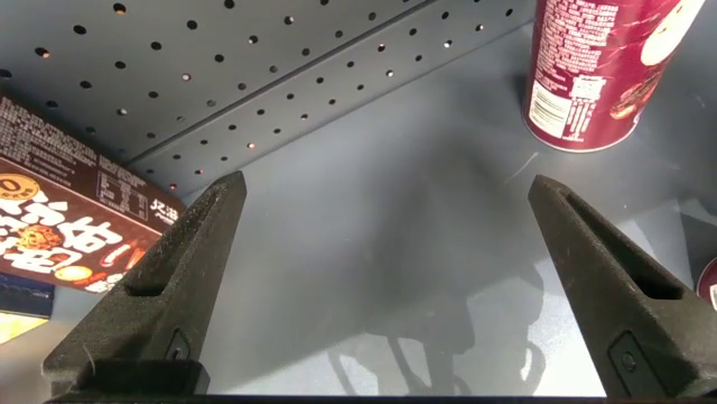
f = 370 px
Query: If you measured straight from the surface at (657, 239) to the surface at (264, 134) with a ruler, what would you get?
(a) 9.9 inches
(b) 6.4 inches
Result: a
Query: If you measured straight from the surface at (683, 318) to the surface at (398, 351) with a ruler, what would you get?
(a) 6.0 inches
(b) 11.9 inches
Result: a
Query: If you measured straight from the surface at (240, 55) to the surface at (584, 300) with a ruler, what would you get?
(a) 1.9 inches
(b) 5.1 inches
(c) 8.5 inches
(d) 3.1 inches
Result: c
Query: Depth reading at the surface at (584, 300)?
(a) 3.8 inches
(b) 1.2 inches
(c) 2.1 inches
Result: a
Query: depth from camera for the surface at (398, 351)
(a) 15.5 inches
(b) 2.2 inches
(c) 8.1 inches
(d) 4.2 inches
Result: c
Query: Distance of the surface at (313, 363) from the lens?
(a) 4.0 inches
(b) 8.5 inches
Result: b
